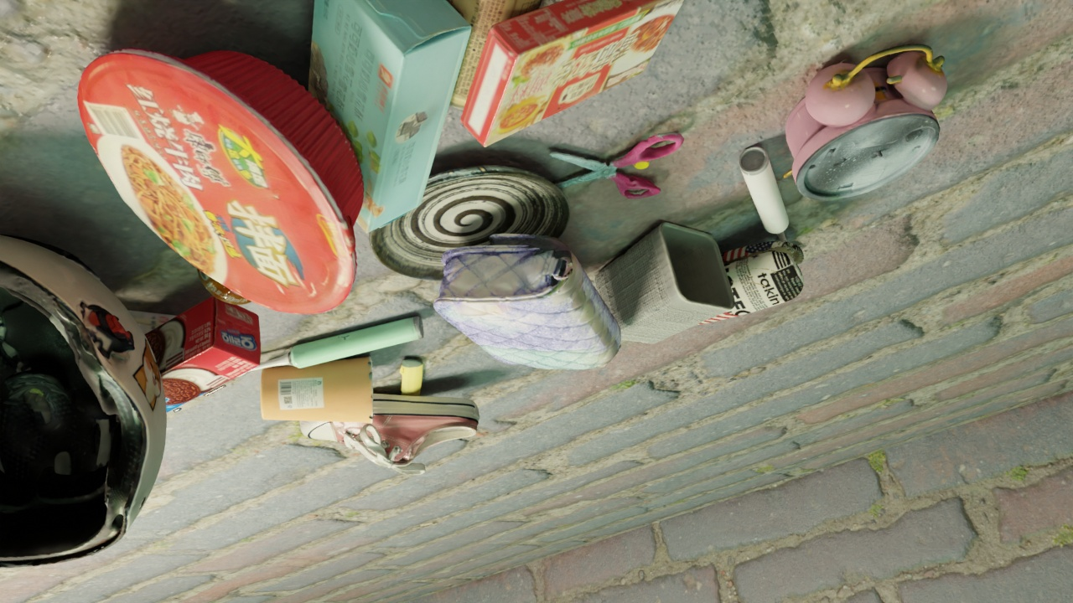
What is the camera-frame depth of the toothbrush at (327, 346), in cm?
84.2
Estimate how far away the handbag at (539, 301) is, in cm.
72.9
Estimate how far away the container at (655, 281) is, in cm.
81.4
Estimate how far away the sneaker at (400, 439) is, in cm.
101.9
